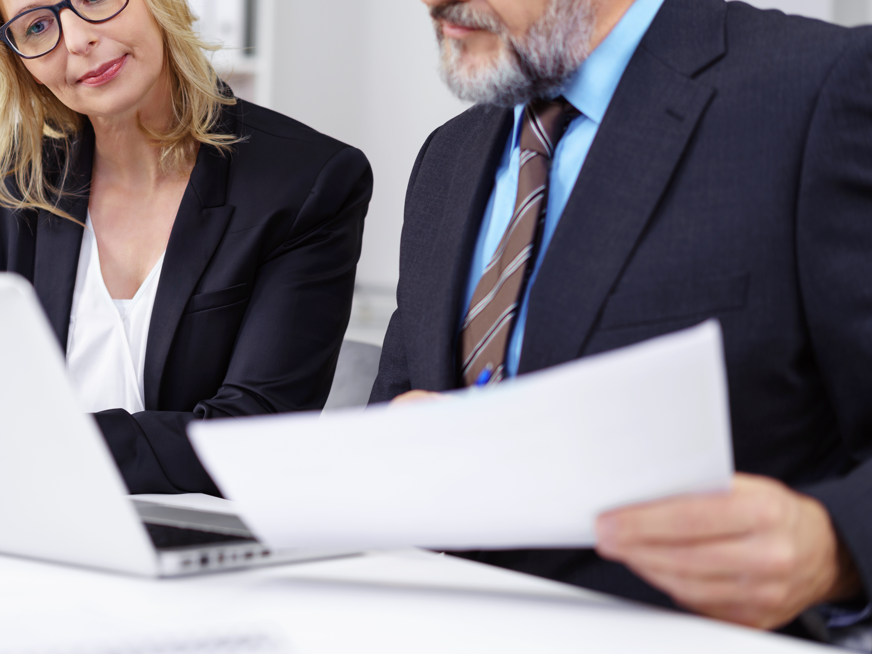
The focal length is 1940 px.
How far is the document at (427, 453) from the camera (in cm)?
114.9
